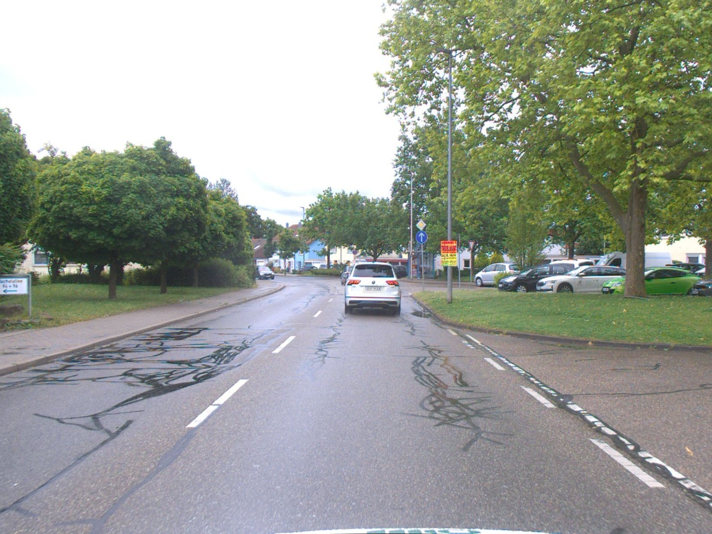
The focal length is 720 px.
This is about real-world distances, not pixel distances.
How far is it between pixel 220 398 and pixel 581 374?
531 centimetres

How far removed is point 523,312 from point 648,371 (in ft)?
29.5

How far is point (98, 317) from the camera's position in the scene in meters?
20.4

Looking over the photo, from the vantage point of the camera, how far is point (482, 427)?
7.15 metres

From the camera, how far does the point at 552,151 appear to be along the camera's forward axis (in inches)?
1044

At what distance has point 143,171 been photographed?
2595 centimetres

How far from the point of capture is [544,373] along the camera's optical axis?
10838mm

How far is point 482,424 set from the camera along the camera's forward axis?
7.24 metres

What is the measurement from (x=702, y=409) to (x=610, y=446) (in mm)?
2262

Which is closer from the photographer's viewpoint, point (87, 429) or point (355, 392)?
point (87, 429)

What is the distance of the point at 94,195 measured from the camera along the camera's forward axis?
24.8m

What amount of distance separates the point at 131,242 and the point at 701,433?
72.6 ft

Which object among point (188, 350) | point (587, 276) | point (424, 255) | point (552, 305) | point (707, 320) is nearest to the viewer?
point (188, 350)

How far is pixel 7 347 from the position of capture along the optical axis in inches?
555

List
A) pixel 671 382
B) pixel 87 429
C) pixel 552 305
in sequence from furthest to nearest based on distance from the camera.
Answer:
1. pixel 552 305
2. pixel 671 382
3. pixel 87 429

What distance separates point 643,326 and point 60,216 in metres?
19.2

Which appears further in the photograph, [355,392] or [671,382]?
[671,382]

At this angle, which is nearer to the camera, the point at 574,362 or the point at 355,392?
the point at 355,392

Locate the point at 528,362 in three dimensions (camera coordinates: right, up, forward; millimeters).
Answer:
(2886, -1533, 11936)

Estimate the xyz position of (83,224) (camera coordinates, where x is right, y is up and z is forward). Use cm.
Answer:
(-933, 139, 2505)

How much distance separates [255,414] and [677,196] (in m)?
25.2

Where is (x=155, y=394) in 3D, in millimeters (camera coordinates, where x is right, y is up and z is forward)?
(-2514, -1534, 9170)

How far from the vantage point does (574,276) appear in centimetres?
3158
